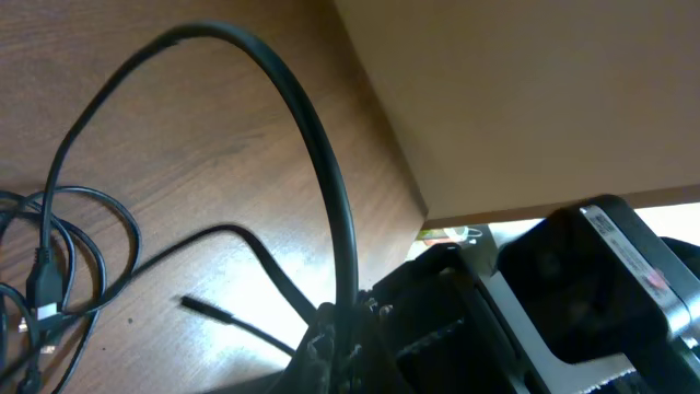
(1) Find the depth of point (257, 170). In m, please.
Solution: roughly 0.509 meters
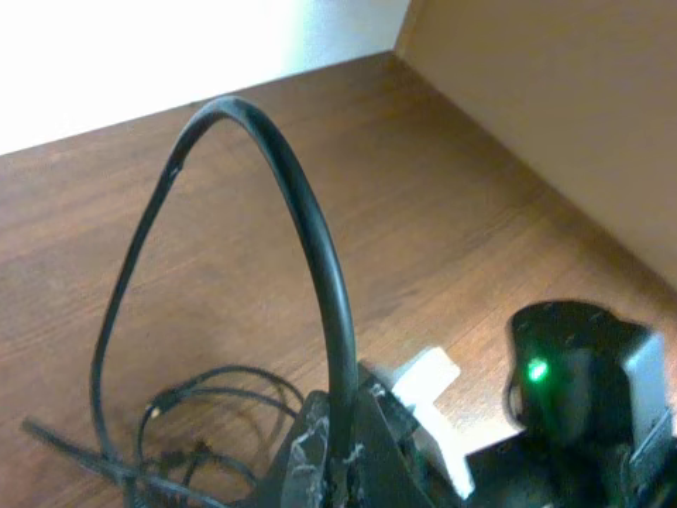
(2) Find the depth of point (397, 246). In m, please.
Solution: roughly 0.612 meters
